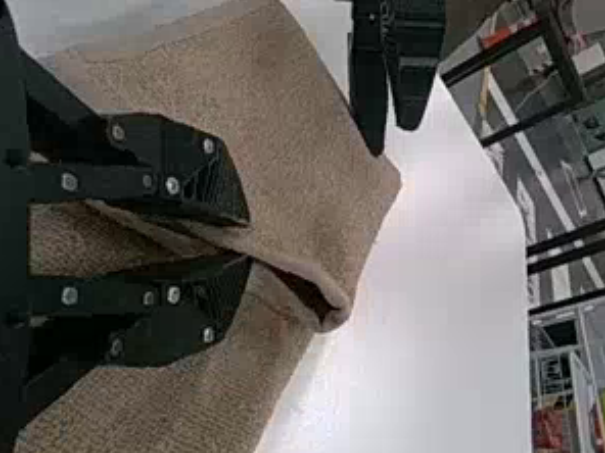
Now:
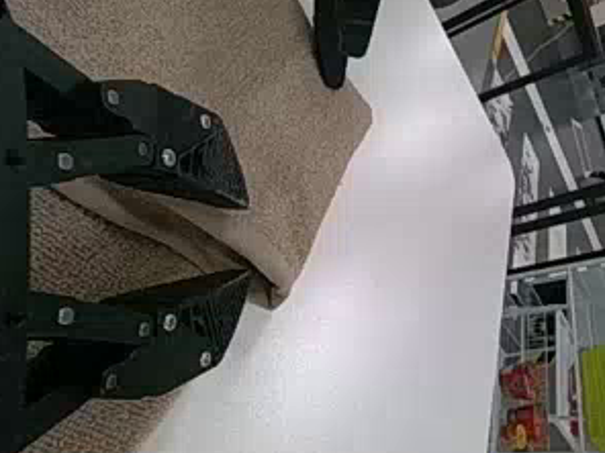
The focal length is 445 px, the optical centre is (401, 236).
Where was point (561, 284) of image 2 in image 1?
[569, 325]
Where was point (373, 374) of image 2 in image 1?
[419, 428]
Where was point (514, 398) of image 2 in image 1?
[537, 448]
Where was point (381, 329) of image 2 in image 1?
[422, 381]
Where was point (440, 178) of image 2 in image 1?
[458, 227]
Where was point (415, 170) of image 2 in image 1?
[436, 221]
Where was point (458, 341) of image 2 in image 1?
[493, 389]
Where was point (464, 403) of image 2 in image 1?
out of view
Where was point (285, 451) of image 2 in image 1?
out of view
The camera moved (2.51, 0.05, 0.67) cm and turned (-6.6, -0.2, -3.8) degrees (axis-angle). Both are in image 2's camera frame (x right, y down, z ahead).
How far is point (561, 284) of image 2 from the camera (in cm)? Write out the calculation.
Same point in image 1: (569, 325)
Lens distortion: small
Corrected for the turn = (569, 325) rotated by (6.6, 0.2, 3.8) degrees = (563, 284)
Parallax in x = 563 - 561 = 2 px, too small to triangulate
Depth ≈ 256.5 cm
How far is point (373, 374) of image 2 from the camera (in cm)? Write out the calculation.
Same point in image 1: (419, 428)
Lens distortion: small
Corrected for the turn = (419, 428) rotated by (6.6, 0.2, 3.8) degrees = (409, 371)
Parallax in x = 409 - 373 = 36 px
Pixels from centre = 409 - 401 = 8 px
Depth = (focal length * move right - pixels from centre * move ahead) / parallax = (445 * 2.51 - 8 * 0.67) / 36 = (1116.95 - 5.36) / 36 = 1111.59 / 36 = 30.9 cm
